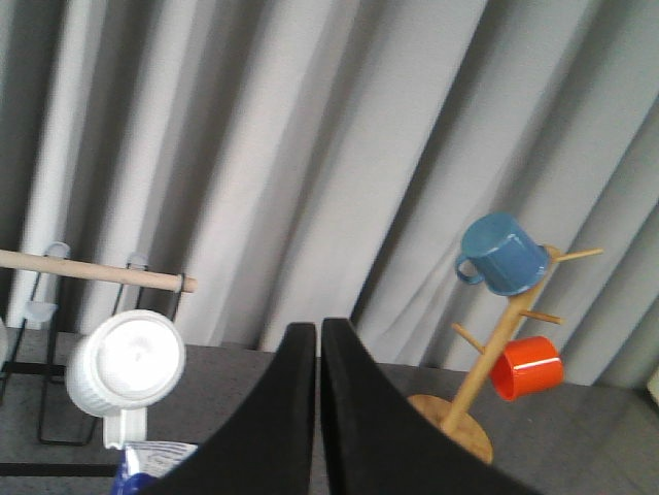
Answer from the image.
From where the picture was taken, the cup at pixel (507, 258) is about 533mm away.
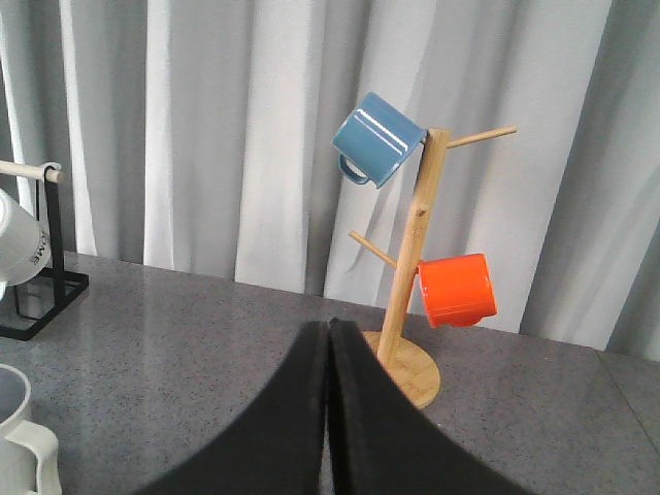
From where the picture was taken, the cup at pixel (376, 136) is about 471mm away.
